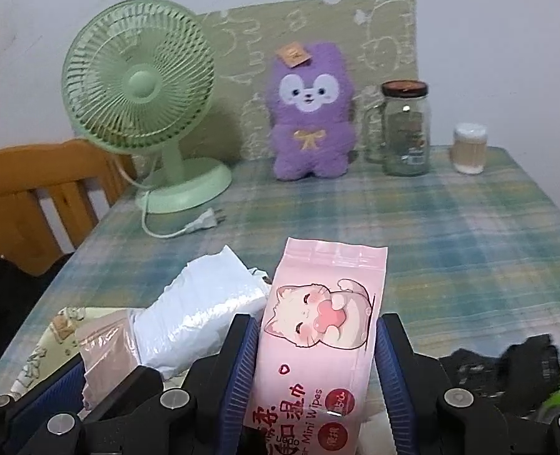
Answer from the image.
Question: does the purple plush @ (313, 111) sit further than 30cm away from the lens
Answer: Yes

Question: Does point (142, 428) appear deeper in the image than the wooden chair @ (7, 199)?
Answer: No

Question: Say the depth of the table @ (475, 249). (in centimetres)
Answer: 40.1

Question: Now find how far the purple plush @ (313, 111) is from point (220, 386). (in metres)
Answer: 0.525

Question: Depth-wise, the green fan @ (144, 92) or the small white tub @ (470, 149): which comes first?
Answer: green fan

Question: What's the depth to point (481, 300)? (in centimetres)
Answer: 33.3

